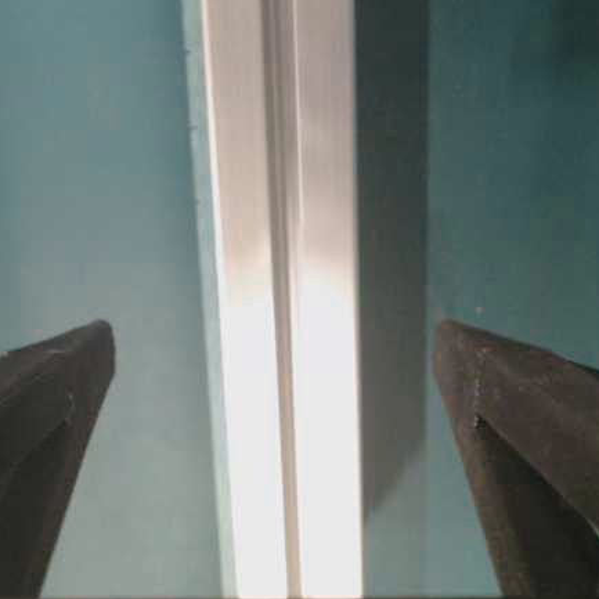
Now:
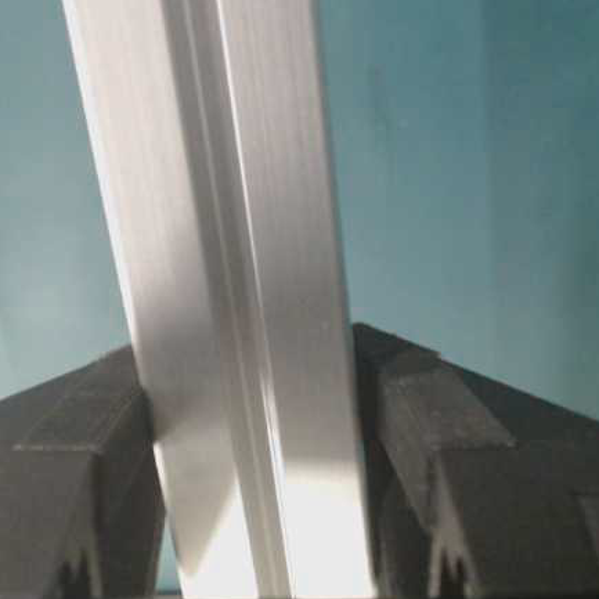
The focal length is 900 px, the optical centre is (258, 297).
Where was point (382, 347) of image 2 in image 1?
on the gripper
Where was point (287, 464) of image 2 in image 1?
out of view
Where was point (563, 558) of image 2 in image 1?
on the gripper
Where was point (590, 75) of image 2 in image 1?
out of view
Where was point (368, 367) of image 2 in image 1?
on the gripper
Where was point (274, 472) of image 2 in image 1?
out of view
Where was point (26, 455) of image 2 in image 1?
on the gripper
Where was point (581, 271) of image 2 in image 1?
out of view
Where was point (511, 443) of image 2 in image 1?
on the gripper
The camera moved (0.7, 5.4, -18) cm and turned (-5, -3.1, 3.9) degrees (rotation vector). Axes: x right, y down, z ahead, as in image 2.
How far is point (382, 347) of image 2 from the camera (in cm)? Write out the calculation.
Match in image 1: it moves with the camera, so can't triangulate
Depth ≈ 13.1 cm
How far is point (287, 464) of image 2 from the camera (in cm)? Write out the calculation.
Match in image 1: out of view, so can't triangulate
Depth ≈ 12.2 cm
